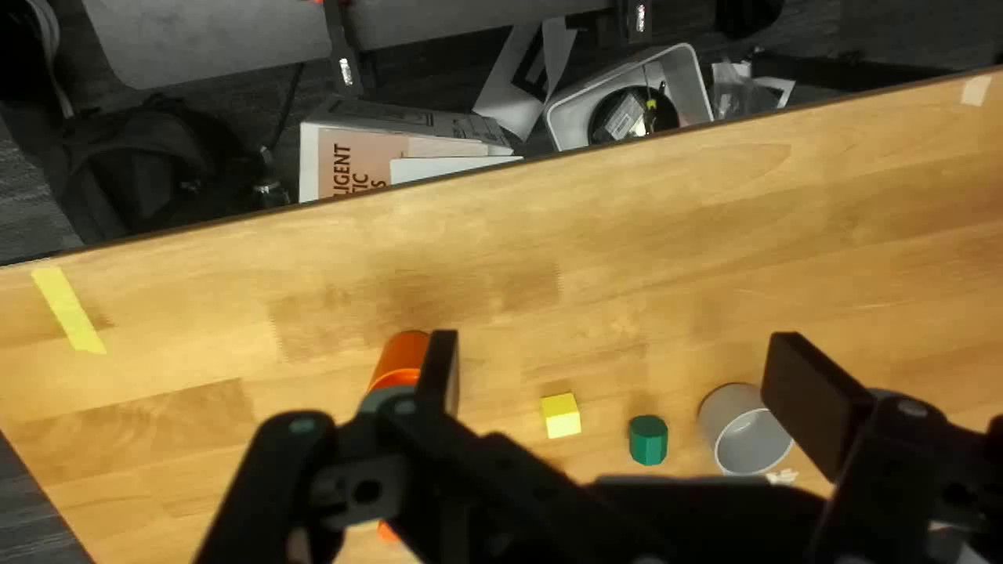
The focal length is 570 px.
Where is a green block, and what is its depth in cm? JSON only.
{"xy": [649, 429], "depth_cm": 60.9}
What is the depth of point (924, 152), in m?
0.537
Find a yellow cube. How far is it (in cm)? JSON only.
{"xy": [559, 406], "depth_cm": 59.0}
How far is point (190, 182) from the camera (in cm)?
101.6
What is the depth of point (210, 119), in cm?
110.8
